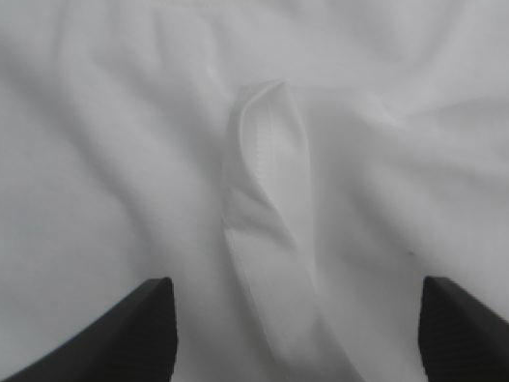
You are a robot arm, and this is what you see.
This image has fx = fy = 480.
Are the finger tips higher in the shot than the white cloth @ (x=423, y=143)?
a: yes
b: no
b

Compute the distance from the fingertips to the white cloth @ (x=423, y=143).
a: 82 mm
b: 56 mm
a

